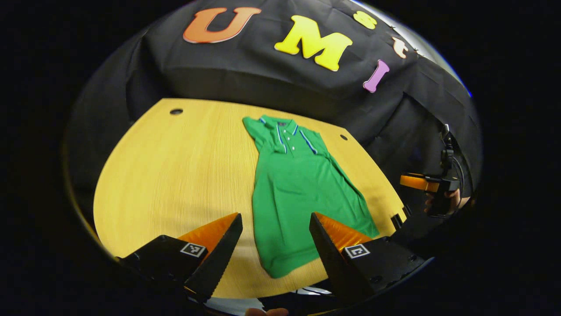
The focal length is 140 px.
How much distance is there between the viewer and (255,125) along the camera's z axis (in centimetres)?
45.8

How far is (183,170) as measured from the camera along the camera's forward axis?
0.246 m

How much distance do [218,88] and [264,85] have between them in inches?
7.82

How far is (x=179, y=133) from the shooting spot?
31.8 cm

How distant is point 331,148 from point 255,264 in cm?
52.5

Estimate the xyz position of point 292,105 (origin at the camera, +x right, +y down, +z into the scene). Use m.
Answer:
(0.060, -0.301, 0.640)

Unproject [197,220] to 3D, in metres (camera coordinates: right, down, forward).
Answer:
(-0.137, 0.114, 0.183)

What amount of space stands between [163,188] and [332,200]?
383 millimetres

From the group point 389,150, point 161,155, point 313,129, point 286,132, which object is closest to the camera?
point 161,155

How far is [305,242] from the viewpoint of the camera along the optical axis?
0.216 metres

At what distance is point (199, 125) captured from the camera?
1.226ft

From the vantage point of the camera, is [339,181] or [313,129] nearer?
[339,181]

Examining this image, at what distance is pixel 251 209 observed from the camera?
0.243 meters

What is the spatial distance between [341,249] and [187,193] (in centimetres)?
25.5

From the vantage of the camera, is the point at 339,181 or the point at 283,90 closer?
the point at 339,181

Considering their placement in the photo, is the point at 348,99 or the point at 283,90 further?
the point at 348,99

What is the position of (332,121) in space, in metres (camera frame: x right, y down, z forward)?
(0.316, -0.260, 0.767)

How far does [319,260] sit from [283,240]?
0.090 metres

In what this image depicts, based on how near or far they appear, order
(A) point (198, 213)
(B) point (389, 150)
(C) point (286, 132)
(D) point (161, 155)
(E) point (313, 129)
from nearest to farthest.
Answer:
(A) point (198, 213) → (D) point (161, 155) → (C) point (286, 132) → (E) point (313, 129) → (B) point (389, 150)

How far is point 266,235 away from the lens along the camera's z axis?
0.207 m

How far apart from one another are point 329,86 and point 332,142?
326 millimetres

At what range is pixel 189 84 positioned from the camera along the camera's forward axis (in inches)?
16.35

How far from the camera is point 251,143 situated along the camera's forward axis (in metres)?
0.394
